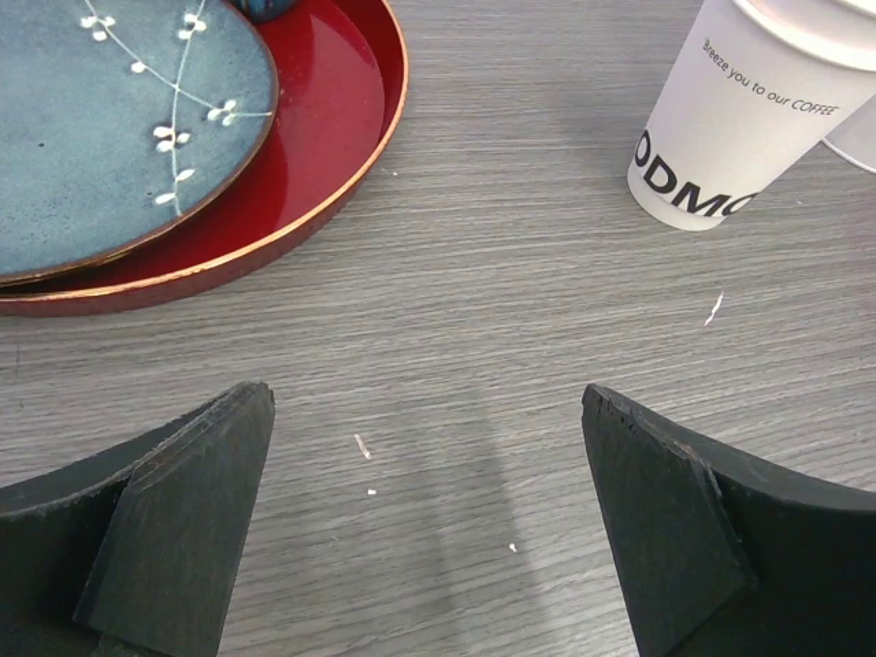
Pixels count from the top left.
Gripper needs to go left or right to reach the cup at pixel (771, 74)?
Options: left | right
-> right
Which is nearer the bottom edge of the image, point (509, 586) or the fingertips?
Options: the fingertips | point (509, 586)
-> point (509, 586)
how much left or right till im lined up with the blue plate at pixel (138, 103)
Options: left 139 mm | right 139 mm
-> left 139 mm
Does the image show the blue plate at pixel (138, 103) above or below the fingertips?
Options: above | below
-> above
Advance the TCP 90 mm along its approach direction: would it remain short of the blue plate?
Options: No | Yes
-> Yes
